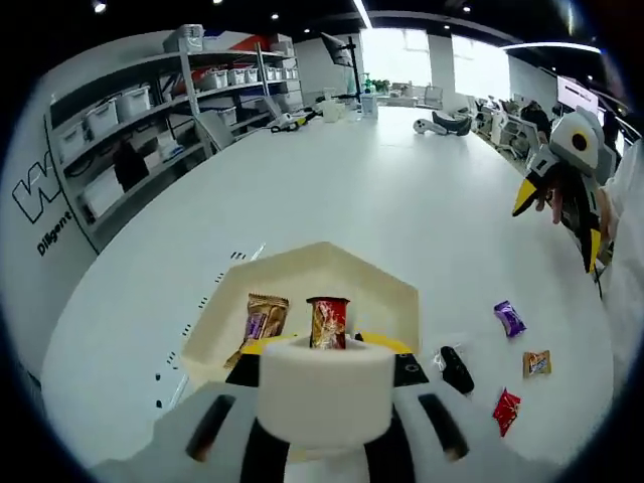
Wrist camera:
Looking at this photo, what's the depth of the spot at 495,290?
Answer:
178 mm
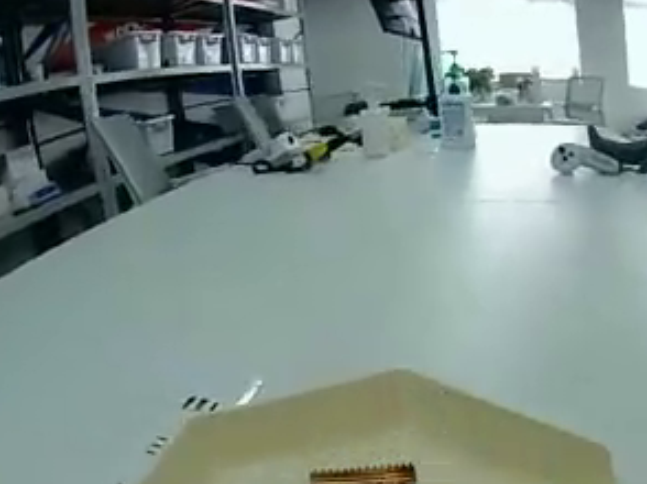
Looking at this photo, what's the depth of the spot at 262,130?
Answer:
2264 mm
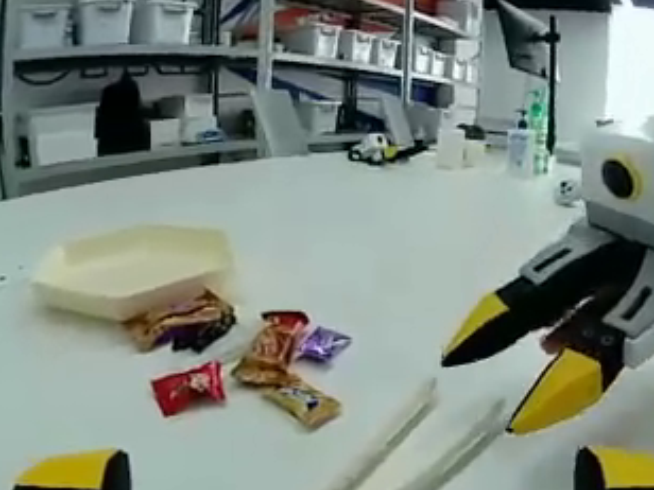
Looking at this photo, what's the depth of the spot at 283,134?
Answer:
1855 mm
